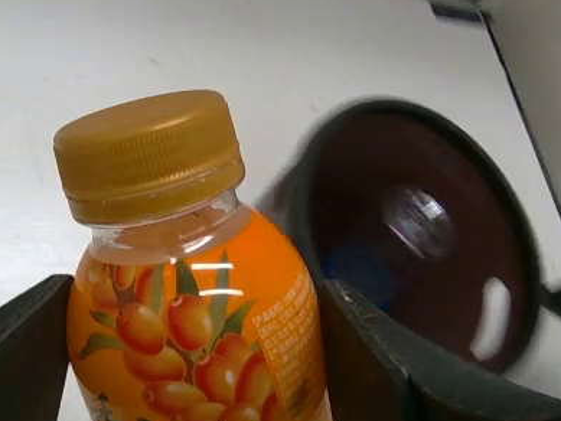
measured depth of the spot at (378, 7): 0.846 m
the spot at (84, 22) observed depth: 0.594 m
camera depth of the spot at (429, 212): 0.446 m
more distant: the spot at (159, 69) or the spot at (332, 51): the spot at (332, 51)
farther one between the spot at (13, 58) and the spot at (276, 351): the spot at (13, 58)
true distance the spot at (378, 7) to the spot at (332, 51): 0.138 m
